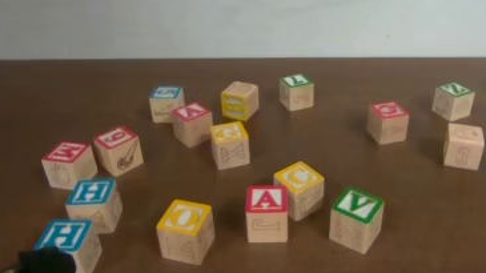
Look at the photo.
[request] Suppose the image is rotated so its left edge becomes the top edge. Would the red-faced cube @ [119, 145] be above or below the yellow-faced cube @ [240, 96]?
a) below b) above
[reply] b)
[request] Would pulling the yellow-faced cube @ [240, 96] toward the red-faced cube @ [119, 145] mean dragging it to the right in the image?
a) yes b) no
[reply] b)
